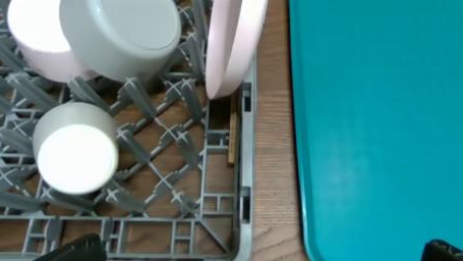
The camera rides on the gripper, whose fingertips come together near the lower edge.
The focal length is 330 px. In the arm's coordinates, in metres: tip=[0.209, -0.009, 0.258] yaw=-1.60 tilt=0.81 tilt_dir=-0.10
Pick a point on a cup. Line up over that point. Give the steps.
Cup: at (74, 135)
Spot straight below the gripper: (246, 255)
Offset right in the picture ~ -0.135 m
Offset up in the picture ~ 0.085 m
Picture right, in the arm's axes = (cos(yaw), sin(yaw)) = (cos(-1.60), sin(-1.60)) = (-0.029, -1.000)
Picture up, in the arm's axes = (-sin(yaw), cos(yaw)) = (1.000, -0.029)
Move = offset right * picture right + offset up * picture up = -0.135 * (-0.029, -1.000) + 0.085 * (1.000, -0.029) = (0.089, 0.133) m
New position = tip + move = (0.209, -0.009) + (0.089, 0.133) = (0.298, 0.124) m
Distance to move = sqrt(0.089**2 + 0.133**2) = 0.160 m
Lined up before moving (within 0.02 m)? 0.160 >= 0.02, so no
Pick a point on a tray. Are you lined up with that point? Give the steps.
Tray: at (424, 161)
Spot straight below the gripper: (246, 255)
Offset right in the picture ~ 0.212 m
Offset up in the picture ~ 0.107 m
Picture right, in the arm's axes = (cos(yaw), sin(yaw)) = (cos(-1.60), sin(-1.60)) = (-0.029, -1.000)
Picture up, in the arm's axes = (-sin(yaw), cos(yaw)) = (1.000, -0.029)
Move = offset right * picture right + offset up * picture up = 0.212 * (-0.029, -1.000) + 0.107 * (1.000, -0.029) = (0.101, -0.215) m
New position = tip + move = (0.209, -0.009) + (0.101, -0.215) = (0.310, -0.224) m
Distance to move = sqrt(0.101**2 + (-0.215)**2) = 0.238 m
Lined up (within 0.02 m)? 0.238 >= 0.02, so no
